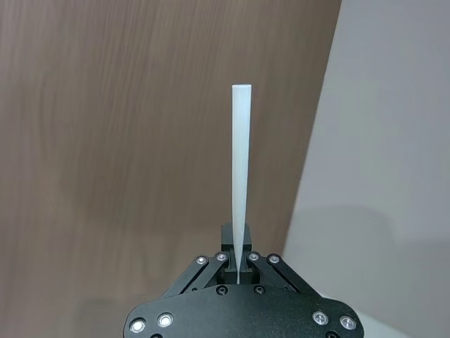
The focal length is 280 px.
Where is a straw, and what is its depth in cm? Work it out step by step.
Pixel: (239, 183)
Endpoints: (241, 84), (241, 256)
Size in pixels = 256 − 84 = 172 px
Actual size ≈ 9.4 cm
Depth = focal length × actual size / size in pixels = 280 × 9.4 / 172 = 15.3 cm
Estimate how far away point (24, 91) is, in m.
0.234
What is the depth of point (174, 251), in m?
0.461
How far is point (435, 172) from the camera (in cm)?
47.4
